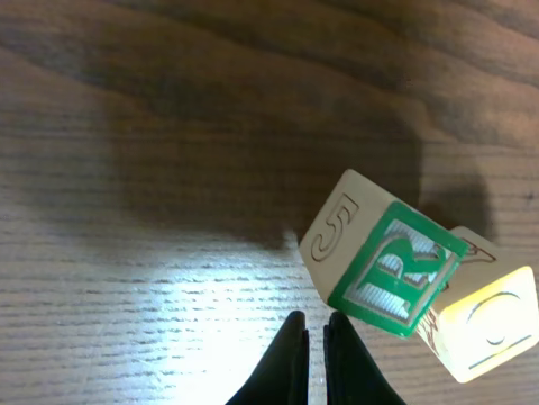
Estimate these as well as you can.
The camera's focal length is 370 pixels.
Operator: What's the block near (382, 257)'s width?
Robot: Around 3.9cm.
